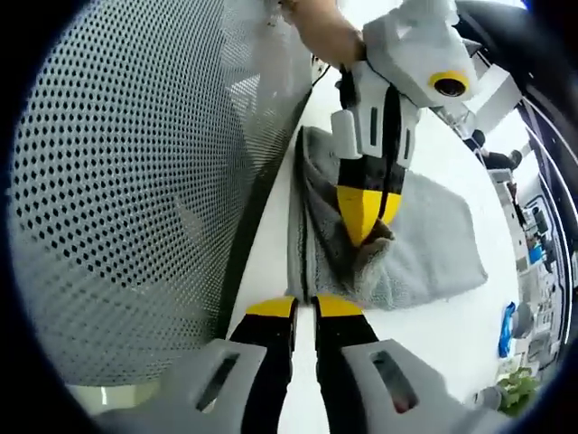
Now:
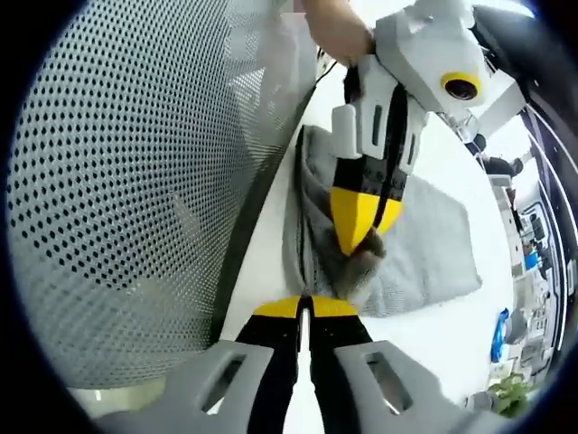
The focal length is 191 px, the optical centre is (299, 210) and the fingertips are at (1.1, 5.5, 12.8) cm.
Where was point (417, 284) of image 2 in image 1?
[422, 278]
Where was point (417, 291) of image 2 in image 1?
[422, 285]
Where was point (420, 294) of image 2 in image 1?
[425, 288]
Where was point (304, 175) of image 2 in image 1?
[308, 171]
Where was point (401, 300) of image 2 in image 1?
[407, 294]
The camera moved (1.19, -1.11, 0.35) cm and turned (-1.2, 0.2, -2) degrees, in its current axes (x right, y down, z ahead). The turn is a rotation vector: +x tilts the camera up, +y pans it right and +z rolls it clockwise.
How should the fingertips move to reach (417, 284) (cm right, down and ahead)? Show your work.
Match in image 1: (422, 278)
Lens distortion: too large to triangulate
Depth by eye ~ 17.5 cm
Right of the camera ~ 13.4 cm
Down from the camera ~ 8.4 cm
Offset = (right, down, depth) - fingertips = (13.4, 8.4, 17.5) - (1.1, 5.5, 12.8) = (12.3, 2.9, 4.7) cm
Between the fingers? no
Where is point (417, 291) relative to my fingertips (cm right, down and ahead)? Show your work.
Match in image 1: (422, 285)
Lens distortion: too large to triangulate
Depth by eye ~ 16.8 cm
Right of the camera ~ 13.0 cm
Down from the camera ~ 8.9 cm
Offset = (right, down, depth) - fingertips = (13.0, 8.9, 16.8) - (1.1, 5.5, 12.8) = (11.9, 3.4, 4.0) cm
Between the fingers? no
